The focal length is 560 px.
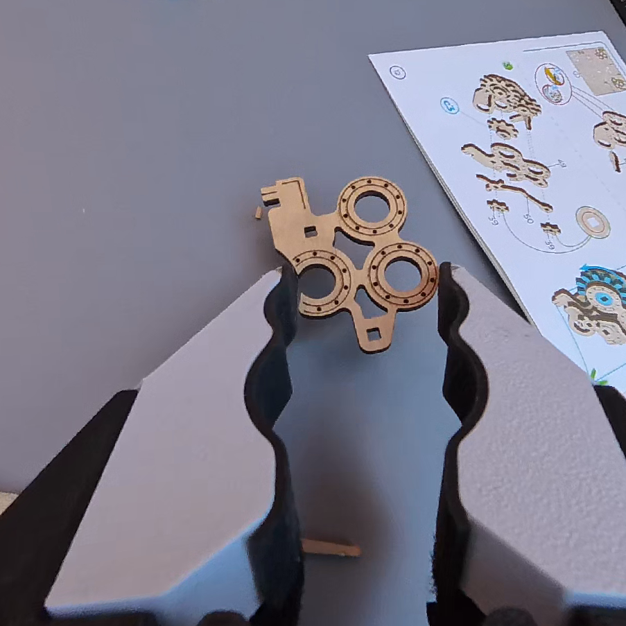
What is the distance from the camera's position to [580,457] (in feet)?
0.248

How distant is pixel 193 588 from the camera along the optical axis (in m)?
0.066

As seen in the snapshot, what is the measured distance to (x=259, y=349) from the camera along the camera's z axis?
10.4cm

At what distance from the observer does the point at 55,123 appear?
6.57 inches

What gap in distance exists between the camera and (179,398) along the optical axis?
0.094 m

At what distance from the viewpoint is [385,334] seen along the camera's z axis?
145 millimetres

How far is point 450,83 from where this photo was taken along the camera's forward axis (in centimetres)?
21.9

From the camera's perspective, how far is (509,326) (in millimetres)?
104
